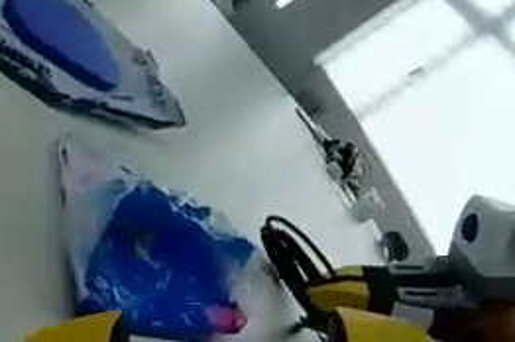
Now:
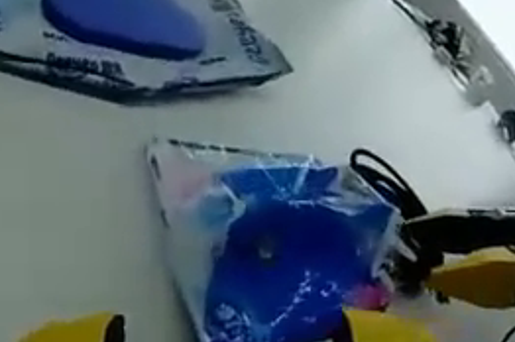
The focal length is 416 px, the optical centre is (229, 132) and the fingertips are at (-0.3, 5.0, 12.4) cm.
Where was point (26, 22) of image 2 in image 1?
out of view
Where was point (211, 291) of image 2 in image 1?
[92, 262]
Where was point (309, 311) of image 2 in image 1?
[172, 308]
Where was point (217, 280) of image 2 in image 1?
[98, 254]
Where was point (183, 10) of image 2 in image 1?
[110, 53]
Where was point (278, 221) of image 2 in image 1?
[152, 222]
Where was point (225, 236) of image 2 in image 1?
[110, 216]
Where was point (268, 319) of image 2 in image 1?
[136, 303]
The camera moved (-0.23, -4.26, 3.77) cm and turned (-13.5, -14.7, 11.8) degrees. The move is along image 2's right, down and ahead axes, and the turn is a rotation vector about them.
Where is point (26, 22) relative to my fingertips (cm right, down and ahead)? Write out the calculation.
Same point in image 1: out of view, so can't triangulate
Depth: about 18.2 cm
Right of the camera: about -10.0 cm
Down from the camera: about -5.4 cm
From the fingertips = (right, down, depth) - fingertips = (-10.0, -5.4, 18.2) - (-0.3, 5.0, 12.4) = (-9.7, -10.4, 5.8) cm
Between the fingers? no
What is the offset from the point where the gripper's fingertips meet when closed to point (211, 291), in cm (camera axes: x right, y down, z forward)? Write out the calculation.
Same point in image 1: (92, 262)
Lens distortion: noticeable, but triangulation still works here
Without the rotation = (92, 262) rotated by (13.5, 14.7, -11.8) degrees = (224, 169)
Shift in y = 169 - 291 = -122 px
Pixels from centre = 169 - 132 = 37 px
Depth = (focal length * move down - pixels from centre * move ahead) / shift = (416 * (-4.26) - 37 * 3.77) / (-122) = (-1772.16 - 139.49) / (-122) = -1911.65 / (-122) = 15.7 cm
Right of the camera: about -0.7 cm
Down from the camera: about 6.3 cm
From the fingertips = (right, down, depth) - fingertips = (-0.7, 6.3, 15.7) - (-0.3, 5.0, 12.4) = (-0.4, 1.3, 3.3) cm
Between the fingers? no
